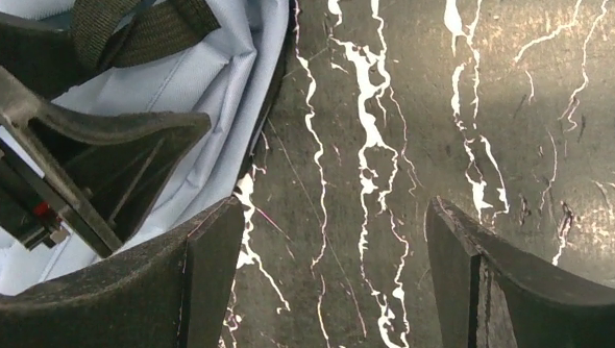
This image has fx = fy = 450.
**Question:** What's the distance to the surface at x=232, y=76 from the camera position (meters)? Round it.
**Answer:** Approximately 0.26 m.

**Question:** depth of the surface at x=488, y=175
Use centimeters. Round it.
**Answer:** The surface at x=488, y=175 sits about 24 cm away.

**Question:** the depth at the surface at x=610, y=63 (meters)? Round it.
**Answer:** Maybe 0.20 m.

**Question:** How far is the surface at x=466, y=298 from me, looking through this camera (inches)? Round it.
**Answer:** About 4 in.

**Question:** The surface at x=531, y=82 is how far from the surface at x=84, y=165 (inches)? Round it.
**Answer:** Somewhere around 8 in.

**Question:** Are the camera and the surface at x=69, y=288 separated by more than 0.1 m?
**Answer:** no

